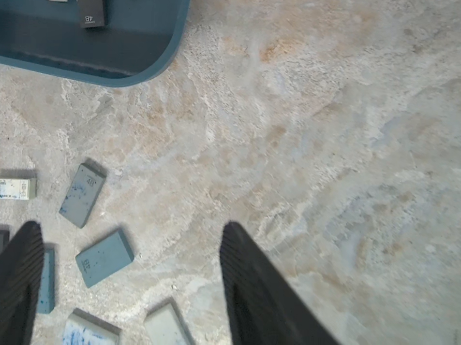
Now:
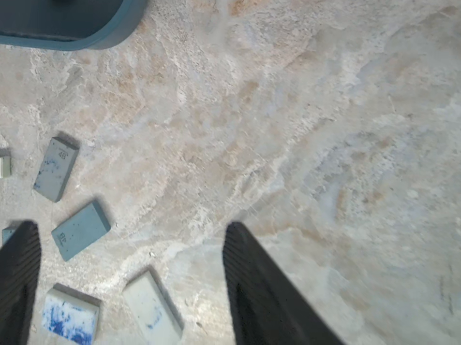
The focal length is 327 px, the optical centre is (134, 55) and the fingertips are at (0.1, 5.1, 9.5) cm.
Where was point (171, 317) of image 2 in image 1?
out of view
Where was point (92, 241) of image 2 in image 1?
[116, 270]
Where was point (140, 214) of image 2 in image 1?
[163, 246]
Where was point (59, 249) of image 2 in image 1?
[82, 274]
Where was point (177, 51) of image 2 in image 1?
[207, 91]
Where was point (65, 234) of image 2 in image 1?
[89, 261]
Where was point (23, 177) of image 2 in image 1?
[49, 199]
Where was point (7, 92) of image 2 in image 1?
[36, 114]
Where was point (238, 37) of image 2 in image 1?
[267, 83]
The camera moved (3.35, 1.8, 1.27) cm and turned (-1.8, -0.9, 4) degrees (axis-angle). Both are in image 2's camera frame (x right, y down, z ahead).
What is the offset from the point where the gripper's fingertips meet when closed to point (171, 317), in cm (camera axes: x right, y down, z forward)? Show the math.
Match in image 1: out of view, so can't triangulate
Depth by eye: about 23.7 cm
Right of the camera: about 2.7 cm
Down from the camera: about 17.8 cm
Offset = (right, down, depth) - fingertips = (2.7, 17.8, 23.7) - (0.1, 5.1, 9.5) = (2.6, 12.7, 14.2) cm
Between the fingers? no
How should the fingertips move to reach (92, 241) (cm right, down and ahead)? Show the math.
Match in image 1: (116, 270)
Lens distortion: small
With the camera's turn undone = (116, 270) rotated by (1.8, 0.9, -4) degrees = (136, 256)
Shift in x = 136 - 92 = 44 px
Pixels from centre = 136 - 134 = 2 px
Depth = (focal length * move right - pixels from centre * move ahead) / shift = (327 * 3.35 - 2 * 1.27) / 44 = (1095.45 - 2.54) / 44 = 1092.91 / 44 = 24.8 cm
Right of the camera: about -3.2 cm
Down from the camera: about 13.2 cm
Offset = (right, down, depth) - fingertips = (-3.2, 13.2, 24.8) - (0.1, 5.1, 9.5) = (-3.3, 8.1, 15.3) cm
Between the fingers? no
